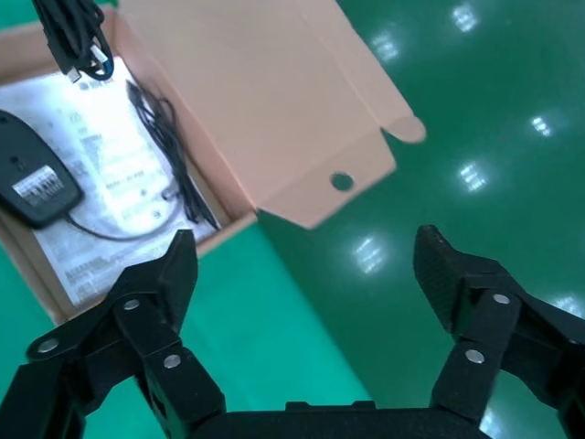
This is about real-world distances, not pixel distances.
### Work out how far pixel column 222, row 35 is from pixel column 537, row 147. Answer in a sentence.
distance from pixel column 222, row 35 to pixel column 537, row 147 is roughly 517 millimetres

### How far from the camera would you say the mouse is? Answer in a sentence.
The estimated depth of the mouse from the camera is 308 millimetres.

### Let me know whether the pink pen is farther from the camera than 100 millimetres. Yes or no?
I can't tell, because I don't see any pink pen.

